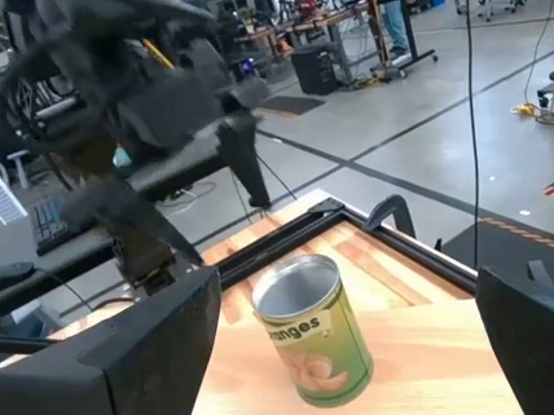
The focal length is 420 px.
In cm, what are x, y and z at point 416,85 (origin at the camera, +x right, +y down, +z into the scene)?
(144.2, -125.6, 421.2)

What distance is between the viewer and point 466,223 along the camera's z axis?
205.4 cm

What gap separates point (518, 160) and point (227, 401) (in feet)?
8.298

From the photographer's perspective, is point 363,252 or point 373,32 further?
point 373,32

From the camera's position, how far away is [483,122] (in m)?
2.980

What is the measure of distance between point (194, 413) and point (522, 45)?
4.935 meters

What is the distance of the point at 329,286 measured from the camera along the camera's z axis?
293 millimetres

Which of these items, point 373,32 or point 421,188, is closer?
point 421,188

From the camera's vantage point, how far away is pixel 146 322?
74 mm

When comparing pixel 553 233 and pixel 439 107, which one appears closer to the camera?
pixel 553 233

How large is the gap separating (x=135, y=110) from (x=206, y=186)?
3.624m

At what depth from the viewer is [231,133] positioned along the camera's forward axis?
1.137 ft

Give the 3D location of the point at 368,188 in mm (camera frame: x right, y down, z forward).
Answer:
(618, -130, 2775)

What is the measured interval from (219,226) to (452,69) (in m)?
3.028

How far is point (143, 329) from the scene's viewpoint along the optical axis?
0.072 meters

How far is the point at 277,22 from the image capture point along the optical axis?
16.055 ft

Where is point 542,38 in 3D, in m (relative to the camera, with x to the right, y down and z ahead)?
(2.746, -1.753, 4.064)

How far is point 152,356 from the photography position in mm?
72

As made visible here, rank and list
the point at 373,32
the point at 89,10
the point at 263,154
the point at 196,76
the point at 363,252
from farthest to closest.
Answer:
the point at 373,32
the point at 263,154
the point at 363,252
the point at 196,76
the point at 89,10

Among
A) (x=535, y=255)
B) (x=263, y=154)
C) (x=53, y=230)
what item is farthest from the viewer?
(x=263, y=154)

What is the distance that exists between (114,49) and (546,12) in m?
5.918

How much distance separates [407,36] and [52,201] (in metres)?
4.376

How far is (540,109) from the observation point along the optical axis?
2.778 meters
